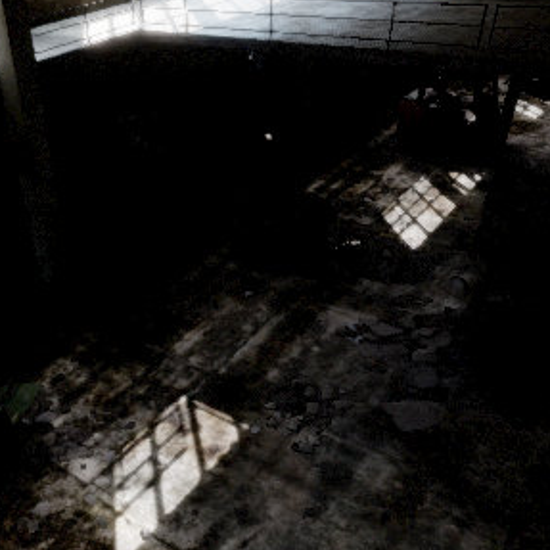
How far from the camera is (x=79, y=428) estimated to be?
8569 millimetres

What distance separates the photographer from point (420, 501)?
8024mm

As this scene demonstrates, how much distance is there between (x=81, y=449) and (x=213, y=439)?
6.26 ft

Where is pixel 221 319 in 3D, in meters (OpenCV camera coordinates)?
(-1.04, 0.84, 11.19)

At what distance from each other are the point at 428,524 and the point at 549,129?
15.1 metres

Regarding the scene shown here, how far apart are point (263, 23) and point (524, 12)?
462 cm

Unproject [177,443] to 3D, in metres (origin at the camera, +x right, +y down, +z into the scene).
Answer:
(-1.41, 2.43, 8.49)

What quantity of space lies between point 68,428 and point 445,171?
12238 mm

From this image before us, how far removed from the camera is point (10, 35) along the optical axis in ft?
30.9

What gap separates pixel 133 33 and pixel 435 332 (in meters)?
8.22

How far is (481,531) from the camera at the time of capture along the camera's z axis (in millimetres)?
7713

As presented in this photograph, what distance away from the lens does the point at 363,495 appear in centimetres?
801

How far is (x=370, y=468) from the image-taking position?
841 centimetres

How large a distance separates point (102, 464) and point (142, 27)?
29.9 ft

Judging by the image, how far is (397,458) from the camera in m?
8.60

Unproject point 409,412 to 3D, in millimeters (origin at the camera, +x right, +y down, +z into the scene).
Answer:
(1857, 2062, 9396)

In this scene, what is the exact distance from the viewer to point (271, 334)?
10.9 m

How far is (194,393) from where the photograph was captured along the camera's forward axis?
371 inches
